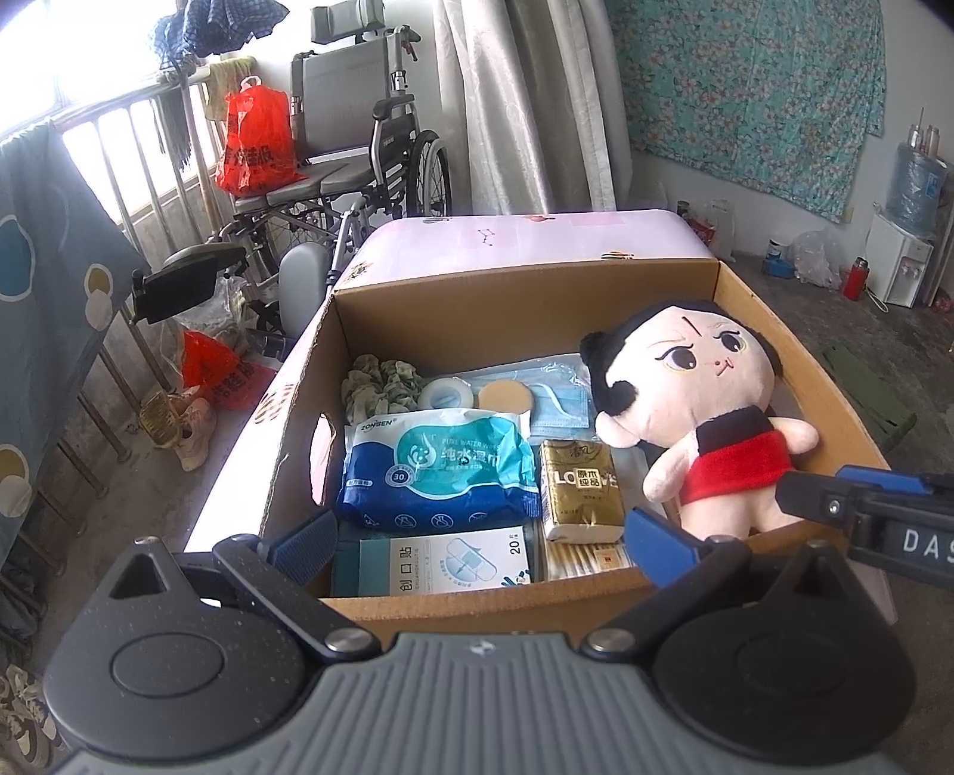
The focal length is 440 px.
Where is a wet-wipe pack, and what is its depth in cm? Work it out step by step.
Position in the image: (435, 469)
Endpoints: (343, 480), (534, 462)
Span in pixels = √((534 - 343)² + (480 - 462)²) = 192 px
Physical span ≈ 14.1 cm
Depth = focal length × physical span / span in pixels = 440 × 14.1 / 192 = 32.3 cm
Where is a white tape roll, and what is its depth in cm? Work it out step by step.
Position in the image: (448, 391)
Endpoints: (420, 393), (472, 392)
Span in pixels = √((472 - 420)² + (393 - 392)²) = 52 px
Physical span ≈ 4.7 cm
Depth = focal length × physical span / span in pixels = 440 × 4.7 / 52 = 39.8 cm
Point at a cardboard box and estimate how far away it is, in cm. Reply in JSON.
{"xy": [462, 321], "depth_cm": 40.9}
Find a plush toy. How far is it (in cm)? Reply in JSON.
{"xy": [684, 380], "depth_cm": 29.3}
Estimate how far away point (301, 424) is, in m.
0.286
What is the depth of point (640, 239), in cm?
72.4
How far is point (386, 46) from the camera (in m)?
1.328
